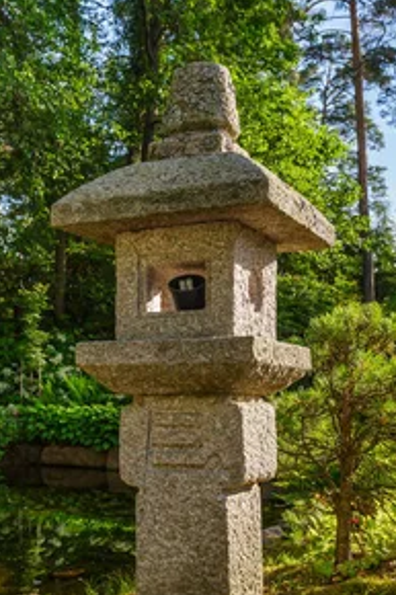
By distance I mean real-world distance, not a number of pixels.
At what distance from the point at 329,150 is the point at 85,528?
24.4ft

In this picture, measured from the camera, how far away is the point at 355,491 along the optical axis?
4222mm

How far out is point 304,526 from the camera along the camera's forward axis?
15.9ft

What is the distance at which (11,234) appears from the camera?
17.0m

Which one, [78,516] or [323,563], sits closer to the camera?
[323,563]

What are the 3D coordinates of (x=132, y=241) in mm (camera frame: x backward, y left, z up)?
(-2773, 260, 218)

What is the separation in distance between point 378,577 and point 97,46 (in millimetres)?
10542

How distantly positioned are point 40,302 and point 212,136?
12009 millimetres

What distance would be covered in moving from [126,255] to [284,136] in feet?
29.9

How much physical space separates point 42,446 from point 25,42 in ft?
22.2

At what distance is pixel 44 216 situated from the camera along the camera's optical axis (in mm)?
14116

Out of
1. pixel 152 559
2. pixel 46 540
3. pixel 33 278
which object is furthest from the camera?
pixel 33 278

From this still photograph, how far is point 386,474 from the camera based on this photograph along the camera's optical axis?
4.15 meters

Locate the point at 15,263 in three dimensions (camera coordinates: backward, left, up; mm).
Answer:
(-17147, 4488, 809)

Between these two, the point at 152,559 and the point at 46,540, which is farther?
the point at 46,540

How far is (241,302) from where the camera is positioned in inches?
105

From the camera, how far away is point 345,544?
4266mm

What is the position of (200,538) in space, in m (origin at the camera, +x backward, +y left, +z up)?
(-2.53, -0.01, -0.90)

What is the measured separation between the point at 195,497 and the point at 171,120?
150 centimetres

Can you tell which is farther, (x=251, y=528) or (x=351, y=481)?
(x=351, y=481)

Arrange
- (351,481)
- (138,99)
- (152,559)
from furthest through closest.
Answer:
(138,99), (351,481), (152,559)

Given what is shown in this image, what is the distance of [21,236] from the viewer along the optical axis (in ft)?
49.1

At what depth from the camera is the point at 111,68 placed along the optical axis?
41.9 feet
